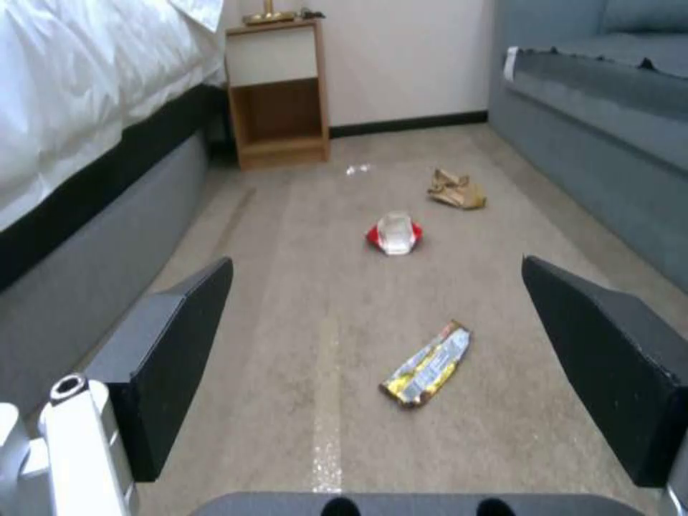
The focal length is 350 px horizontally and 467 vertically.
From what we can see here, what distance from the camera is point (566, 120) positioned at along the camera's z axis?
41.68 inches

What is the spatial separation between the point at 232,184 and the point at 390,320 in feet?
3.24

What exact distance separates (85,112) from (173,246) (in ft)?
1.36

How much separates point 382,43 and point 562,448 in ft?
5.20

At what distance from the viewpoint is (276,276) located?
2.985ft

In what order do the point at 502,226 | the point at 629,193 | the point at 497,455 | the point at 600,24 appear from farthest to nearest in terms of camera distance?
the point at 600,24 → the point at 502,226 → the point at 629,193 → the point at 497,455

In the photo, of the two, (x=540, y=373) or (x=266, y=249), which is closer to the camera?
(x=540, y=373)

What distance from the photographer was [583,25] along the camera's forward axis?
4.903ft

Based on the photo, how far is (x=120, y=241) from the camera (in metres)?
0.82

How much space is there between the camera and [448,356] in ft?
2.10

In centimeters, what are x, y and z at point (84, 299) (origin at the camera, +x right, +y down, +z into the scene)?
(-54.8, 6.0, 72.4)

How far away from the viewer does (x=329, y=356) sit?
68.0 cm

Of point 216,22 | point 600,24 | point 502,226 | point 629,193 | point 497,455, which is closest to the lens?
point 497,455

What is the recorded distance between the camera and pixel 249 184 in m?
1.46

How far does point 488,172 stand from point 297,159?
81.3cm

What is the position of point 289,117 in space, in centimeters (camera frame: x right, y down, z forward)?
(-29.4, -55.2, 179.1)

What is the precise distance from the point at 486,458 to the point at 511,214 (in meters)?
0.70

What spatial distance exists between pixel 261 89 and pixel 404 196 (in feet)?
3.10

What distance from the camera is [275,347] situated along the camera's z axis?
71.5 cm

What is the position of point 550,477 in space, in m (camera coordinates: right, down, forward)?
(0.276, 0.221, 0.472)

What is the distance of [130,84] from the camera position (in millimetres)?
834

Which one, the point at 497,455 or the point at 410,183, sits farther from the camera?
the point at 410,183

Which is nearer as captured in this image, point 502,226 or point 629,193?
point 629,193
